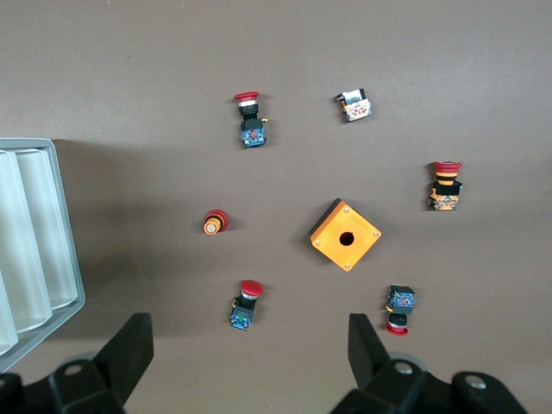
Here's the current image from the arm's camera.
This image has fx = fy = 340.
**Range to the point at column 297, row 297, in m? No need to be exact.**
0.58 m

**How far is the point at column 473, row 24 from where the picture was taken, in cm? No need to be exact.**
48 cm

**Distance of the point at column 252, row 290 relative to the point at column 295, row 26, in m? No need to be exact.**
0.41 m

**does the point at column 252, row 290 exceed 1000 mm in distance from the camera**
no

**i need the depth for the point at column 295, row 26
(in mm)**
486 mm

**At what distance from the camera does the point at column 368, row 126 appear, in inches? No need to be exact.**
20 in

